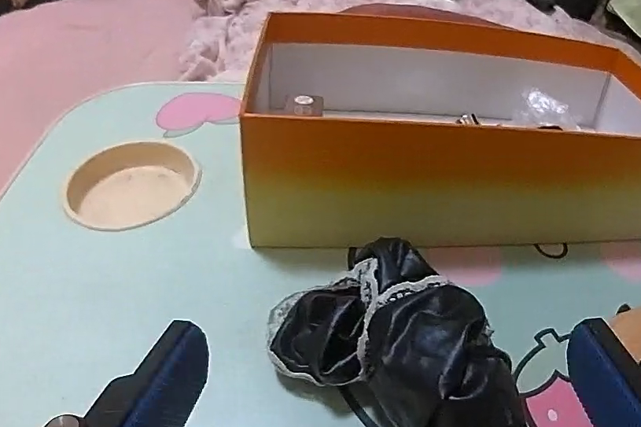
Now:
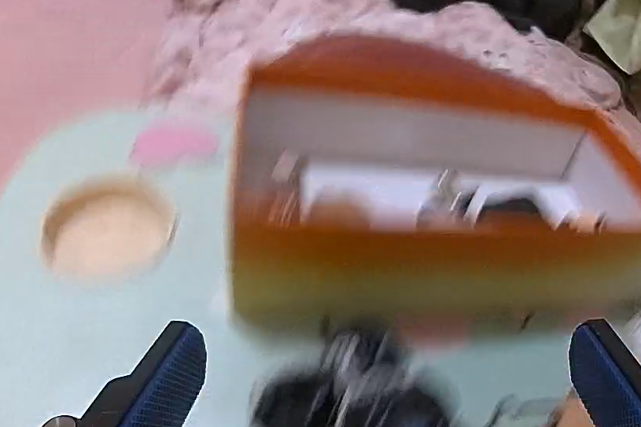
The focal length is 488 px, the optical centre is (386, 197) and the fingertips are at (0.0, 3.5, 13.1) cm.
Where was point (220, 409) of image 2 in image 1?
[238, 344]
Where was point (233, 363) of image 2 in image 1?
[251, 295]
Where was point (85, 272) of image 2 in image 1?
[108, 225]
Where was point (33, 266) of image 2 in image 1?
[57, 219]
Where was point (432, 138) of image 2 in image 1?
[454, 84]
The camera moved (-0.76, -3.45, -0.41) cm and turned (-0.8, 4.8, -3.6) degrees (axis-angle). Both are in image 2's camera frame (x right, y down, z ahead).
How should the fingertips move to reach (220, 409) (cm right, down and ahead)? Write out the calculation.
Same point in image 1: (238, 344)
Lens distortion: too large to triangulate
Depth by eye ~ 16.7 cm
Right of the camera ~ -6.4 cm
Down from the camera ~ 8.1 cm
Offset = (right, down, depth) - fingertips = (-6.4, 8.1, 16.7) - (0.0, 3.5, 13.1) = (-6.4, 4.6, 3.6) cm
Would the fingertips close on that exact spot? no
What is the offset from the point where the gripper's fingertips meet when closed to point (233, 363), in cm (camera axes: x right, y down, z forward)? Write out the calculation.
Same point in image 1: (251, 295)
Lens distortion: too large to triangulate
Depth by eye ~ 18.3 cm
Right of the camera ~ -6.2 cm
Down from the camera ~ 6.8 cm
Offset = (right, down, depth) - fingertips = (-6.2, 6.8, 18.3) - (0.0, 3.5, 13.1) = (-6.2, 3.3, 5.2) cm
Would the fingertips close on that exact spot? no
